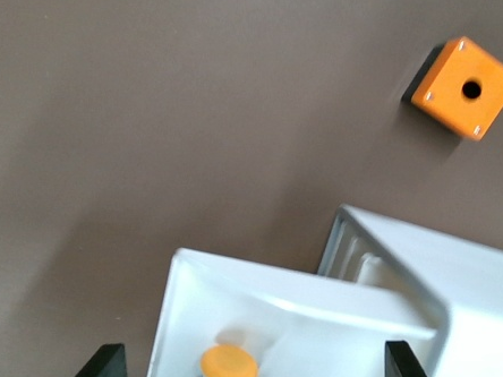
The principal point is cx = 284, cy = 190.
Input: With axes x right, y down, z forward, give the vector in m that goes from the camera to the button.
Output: (-0.038, 0.121, 0.286)
